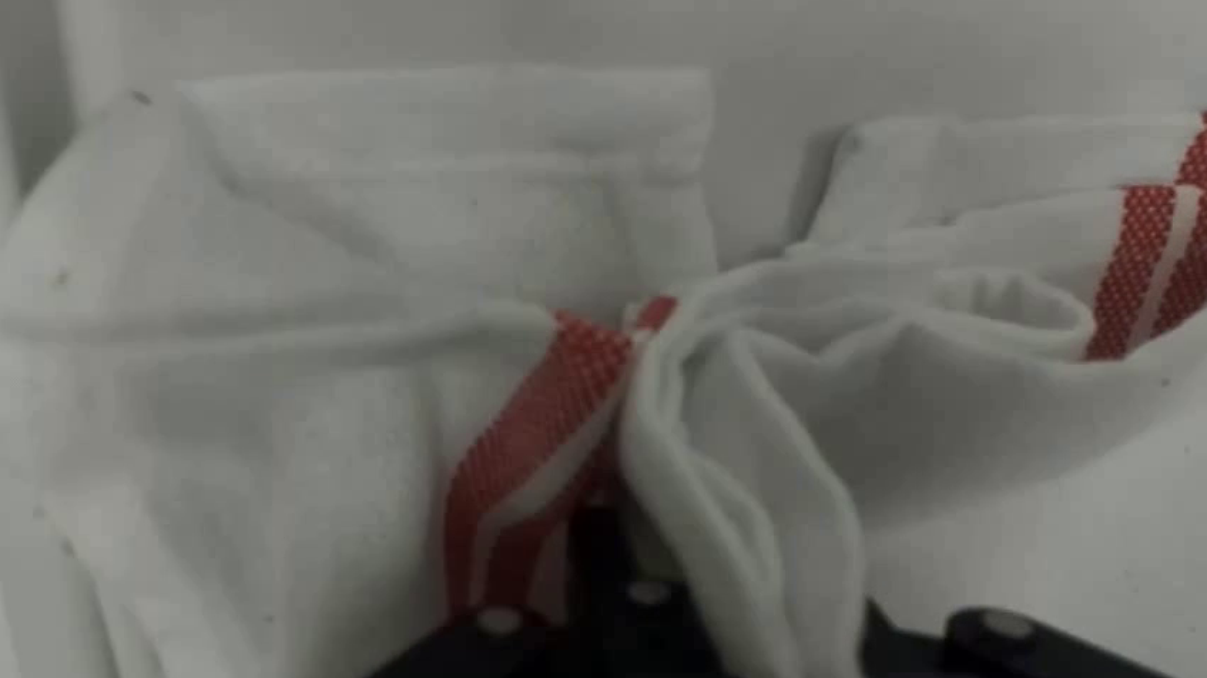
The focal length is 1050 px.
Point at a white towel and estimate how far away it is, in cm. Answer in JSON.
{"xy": [341, 267], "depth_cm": 15.5}
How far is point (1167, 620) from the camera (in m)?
0.19
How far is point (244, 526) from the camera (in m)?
0.16
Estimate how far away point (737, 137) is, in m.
0.17
